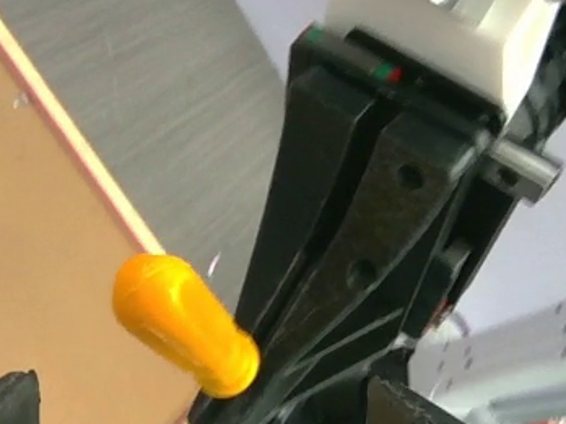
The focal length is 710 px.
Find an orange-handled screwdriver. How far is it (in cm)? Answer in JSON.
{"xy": [169, 312], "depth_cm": 13.9}
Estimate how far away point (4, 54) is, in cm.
59.0
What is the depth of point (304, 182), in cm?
19.8
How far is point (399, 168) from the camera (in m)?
0.179
